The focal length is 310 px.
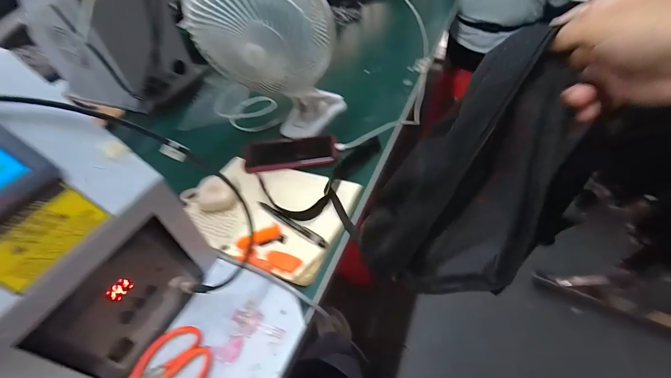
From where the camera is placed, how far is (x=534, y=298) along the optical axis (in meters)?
0.98

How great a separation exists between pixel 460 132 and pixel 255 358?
0.30 m

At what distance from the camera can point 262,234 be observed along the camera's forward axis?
1.390 ft

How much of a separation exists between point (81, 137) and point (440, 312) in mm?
1216

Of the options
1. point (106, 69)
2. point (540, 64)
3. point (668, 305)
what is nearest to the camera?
point (540, 64)

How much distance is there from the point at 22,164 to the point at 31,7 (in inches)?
24.60

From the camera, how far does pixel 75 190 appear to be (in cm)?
25.9

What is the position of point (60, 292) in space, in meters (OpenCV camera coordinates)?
(-0.223, 0.084, 0.248)

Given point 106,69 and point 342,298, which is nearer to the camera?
point 106,69

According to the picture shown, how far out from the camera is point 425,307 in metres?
1.21

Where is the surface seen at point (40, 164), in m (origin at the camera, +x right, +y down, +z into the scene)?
(-0.239, -0.020, 0.247)

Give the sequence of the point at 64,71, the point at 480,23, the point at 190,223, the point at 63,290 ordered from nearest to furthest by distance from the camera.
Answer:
the point at 63,290 < the point at 190,223 < the point at 64,71 < the point at 480,23

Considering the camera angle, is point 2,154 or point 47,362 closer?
point 2,154

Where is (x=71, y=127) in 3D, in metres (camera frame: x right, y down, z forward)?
(-0.228, -0.053, 0.263)

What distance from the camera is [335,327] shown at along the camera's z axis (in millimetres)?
920

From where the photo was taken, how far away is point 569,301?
94.5 centimetres

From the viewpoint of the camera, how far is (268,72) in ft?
1.52

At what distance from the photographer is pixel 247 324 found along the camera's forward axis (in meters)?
0.34

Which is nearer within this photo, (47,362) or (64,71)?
(47,362)

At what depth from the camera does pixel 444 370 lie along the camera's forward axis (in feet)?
3.63

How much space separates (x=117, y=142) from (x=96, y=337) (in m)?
0.19

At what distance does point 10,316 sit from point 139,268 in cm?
10.4

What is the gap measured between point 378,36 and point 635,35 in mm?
885
